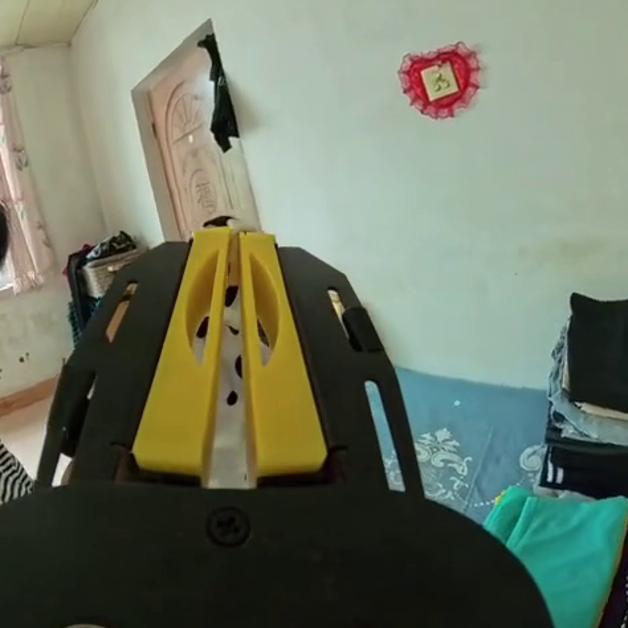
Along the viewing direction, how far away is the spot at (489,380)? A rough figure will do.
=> 137 cm
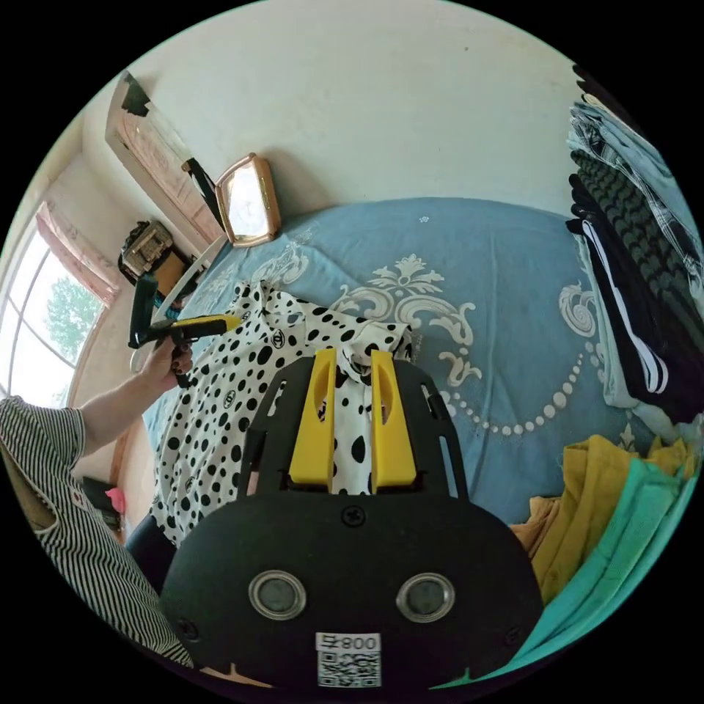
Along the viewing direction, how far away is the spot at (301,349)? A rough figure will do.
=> 33 cm
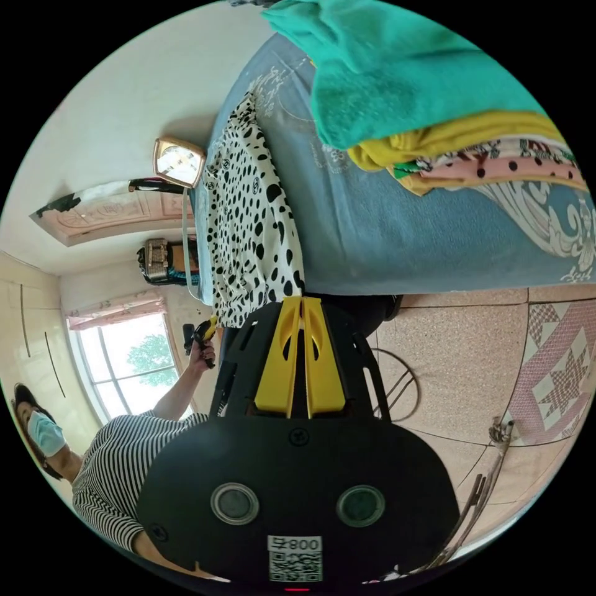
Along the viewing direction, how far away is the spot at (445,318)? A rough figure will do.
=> 47 cm
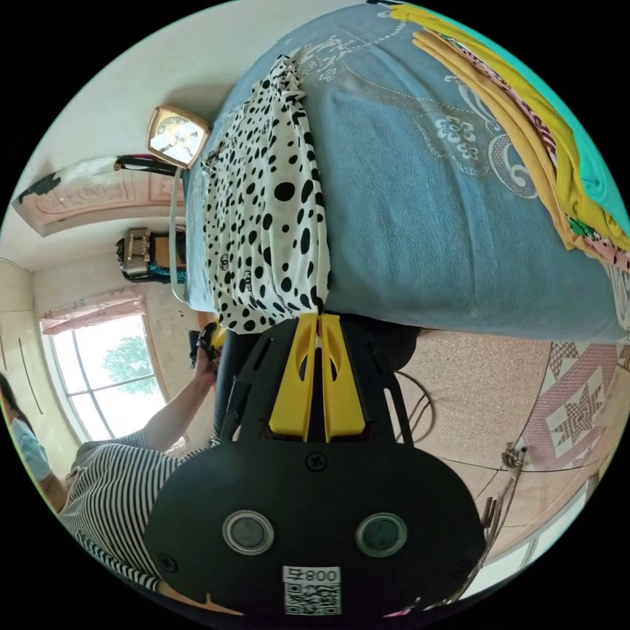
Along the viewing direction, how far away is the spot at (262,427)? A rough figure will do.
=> 6 cm
